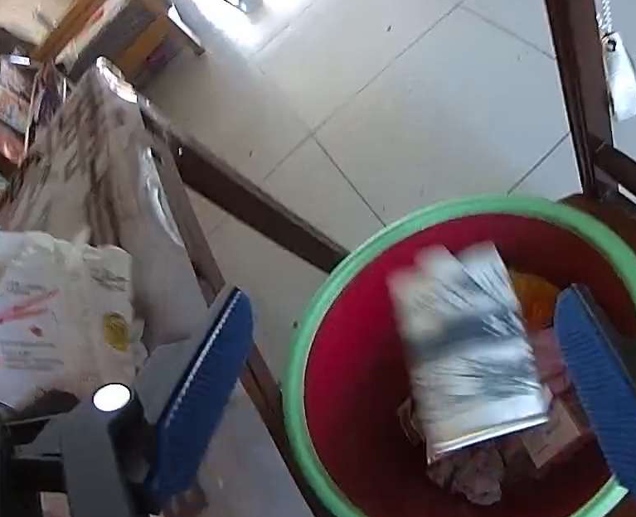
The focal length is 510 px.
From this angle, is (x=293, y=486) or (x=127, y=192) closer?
(x=293, y=486)

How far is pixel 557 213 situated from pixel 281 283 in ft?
3.506

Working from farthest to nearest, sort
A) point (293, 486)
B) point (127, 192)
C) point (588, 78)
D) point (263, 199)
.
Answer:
point (263, 199) > point (127, 192) > point (588, 78) > point (293, 486)

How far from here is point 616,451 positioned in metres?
0.077

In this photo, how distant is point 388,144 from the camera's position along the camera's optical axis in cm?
129.8

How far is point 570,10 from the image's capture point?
33.0cm

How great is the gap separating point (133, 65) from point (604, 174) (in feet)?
7.014

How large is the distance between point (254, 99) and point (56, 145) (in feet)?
3.869

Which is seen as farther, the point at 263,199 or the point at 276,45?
the point at 276,45

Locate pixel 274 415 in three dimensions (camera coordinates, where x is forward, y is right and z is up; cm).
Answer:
(34.2, -3.2, -10.9)

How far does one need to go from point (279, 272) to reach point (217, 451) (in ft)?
3.495

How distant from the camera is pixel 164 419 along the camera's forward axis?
8.5cm

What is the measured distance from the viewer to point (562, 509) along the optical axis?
0.892 feet

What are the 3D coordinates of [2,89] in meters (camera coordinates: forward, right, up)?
(1.563, -1.205, 0.546)

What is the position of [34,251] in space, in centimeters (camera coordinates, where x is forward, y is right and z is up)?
(18.1, -11.3, -0.2)

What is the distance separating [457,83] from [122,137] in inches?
38.39

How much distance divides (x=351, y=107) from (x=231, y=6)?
3.859ft

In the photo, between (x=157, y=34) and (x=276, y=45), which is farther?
(x=157, y=34)

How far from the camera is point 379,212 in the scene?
123.5 centimetres

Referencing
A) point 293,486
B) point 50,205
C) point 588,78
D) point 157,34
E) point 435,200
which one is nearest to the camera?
point 293,486

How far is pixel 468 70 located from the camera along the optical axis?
1.235 metres

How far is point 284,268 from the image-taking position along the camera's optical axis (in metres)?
1.348

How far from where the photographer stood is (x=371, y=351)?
410mm
